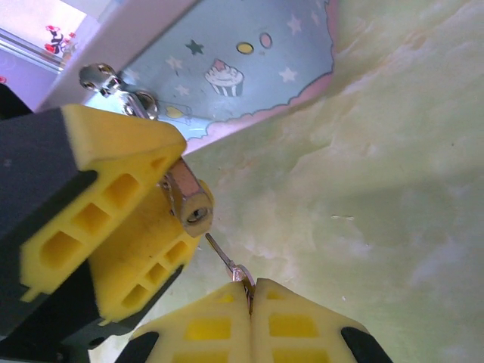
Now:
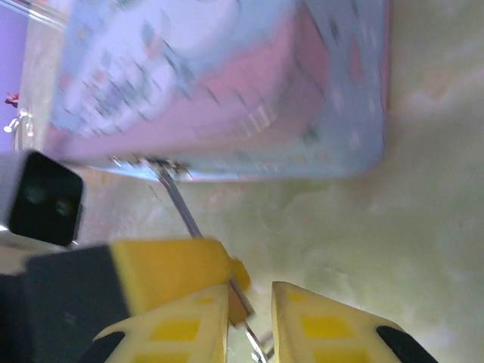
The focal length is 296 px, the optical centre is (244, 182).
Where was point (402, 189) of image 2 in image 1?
[397, 128]
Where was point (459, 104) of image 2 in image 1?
[437, 48]
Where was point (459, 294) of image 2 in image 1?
[461, 207]
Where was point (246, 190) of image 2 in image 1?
[254, 164]
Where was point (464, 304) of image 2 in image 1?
[468, 215]
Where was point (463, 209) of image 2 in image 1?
[453, 131]
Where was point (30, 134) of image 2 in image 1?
hidden
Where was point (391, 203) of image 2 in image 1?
[388, 142]
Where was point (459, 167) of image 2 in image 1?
[445, 97]
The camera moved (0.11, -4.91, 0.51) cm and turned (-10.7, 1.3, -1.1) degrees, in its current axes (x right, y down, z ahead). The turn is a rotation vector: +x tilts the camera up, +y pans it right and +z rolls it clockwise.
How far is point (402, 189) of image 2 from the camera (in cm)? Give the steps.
Match in image 1: (397, 128)
Lens distortion: small
Corrected for the turn = (397, 128) rotated by (10.7, -1.3, 1.1) degrees = (398, 72)
Parallax in y = 72 − 189 = -117 px
Pixels from centre = 72 − 182 = -110 px
Depth = (focal length × move down − pixels from centre × move ahead) / parallax = (296 × (-4.91) − (-110) × 0.51) / (-117) = (-1453.36 − (-56.1)) / (-117) = -1397.26 / (-117) = 11.9 cm
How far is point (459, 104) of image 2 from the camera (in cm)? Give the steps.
Match in image 1: (437, 48)
Lens distortion: small
Corrected for the turn = (437, 48) rotated by (10.7, -1.3, 1.1) degrees = (451, -19)
Parallax in y = -19 − 104 = -123 px
Pixels from centre = -19 − 182 = -201 px
Depth = (focal length × move down − pixels from centre × move ahead) / parallax = (296 × (-4.91) − (-201) × 0.51) / (-123) = (-1453.36 − (-102.51)) / (-123) = -1350.85 / (-123) = 11.0 cm
